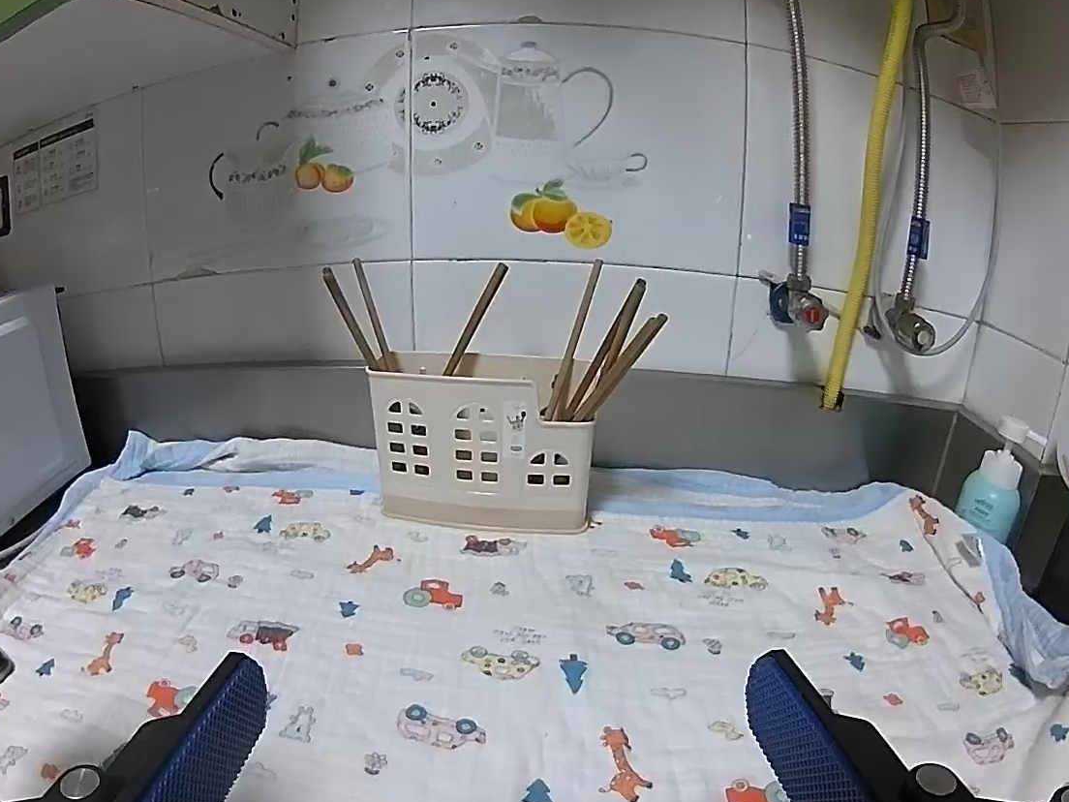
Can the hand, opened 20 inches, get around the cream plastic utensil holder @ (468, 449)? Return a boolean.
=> True
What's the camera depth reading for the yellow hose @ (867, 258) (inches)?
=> Around 19.2 inches
